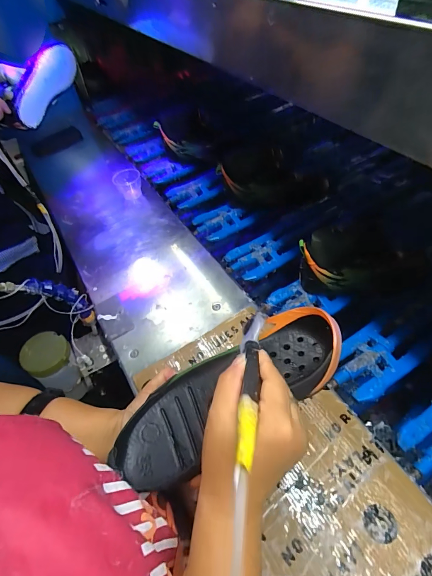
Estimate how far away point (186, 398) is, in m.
0.311
